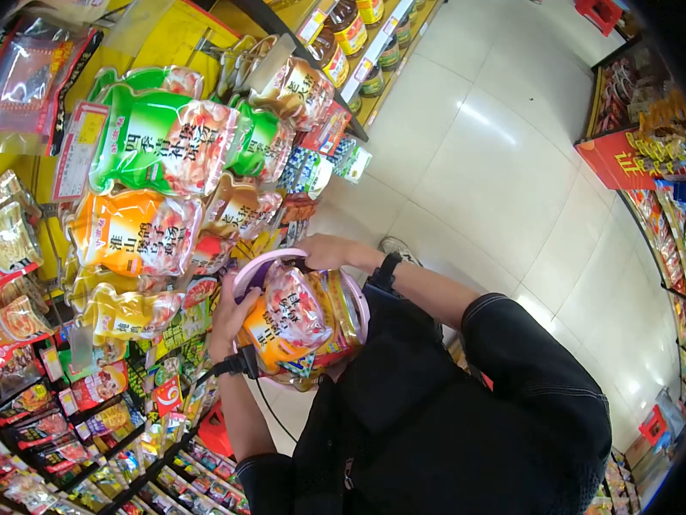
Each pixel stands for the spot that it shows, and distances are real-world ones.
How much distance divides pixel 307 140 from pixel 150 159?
1.589 feet

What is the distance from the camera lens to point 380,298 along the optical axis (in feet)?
1.564

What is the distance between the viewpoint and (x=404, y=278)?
0.401 m

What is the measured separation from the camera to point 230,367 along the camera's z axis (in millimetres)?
410

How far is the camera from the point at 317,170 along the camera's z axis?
0.753m

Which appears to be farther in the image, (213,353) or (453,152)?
(453,152)

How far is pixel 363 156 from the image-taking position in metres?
1.043

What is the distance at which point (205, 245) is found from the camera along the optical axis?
1.671 feet

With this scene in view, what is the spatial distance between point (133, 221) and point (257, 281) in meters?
0.322

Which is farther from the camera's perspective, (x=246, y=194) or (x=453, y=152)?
(x=453, y=152)

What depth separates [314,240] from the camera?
48.6 centimetres

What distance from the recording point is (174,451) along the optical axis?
1278 millimetres

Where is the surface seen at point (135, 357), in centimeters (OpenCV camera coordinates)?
(-76.2, 36.7, 70.0)

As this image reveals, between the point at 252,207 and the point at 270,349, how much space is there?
276 millimetres

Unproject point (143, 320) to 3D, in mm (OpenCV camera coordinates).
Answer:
(-320, 101, 328)

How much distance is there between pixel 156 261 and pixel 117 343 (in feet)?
1.334

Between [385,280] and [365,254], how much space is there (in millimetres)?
54

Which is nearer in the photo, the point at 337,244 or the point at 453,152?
the point at 337,244

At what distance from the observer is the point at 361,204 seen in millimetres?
1312

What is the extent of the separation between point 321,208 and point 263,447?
113.2 centimetres

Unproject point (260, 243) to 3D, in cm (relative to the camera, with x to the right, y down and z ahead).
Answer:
(-24.8, -4.4, 76.8)
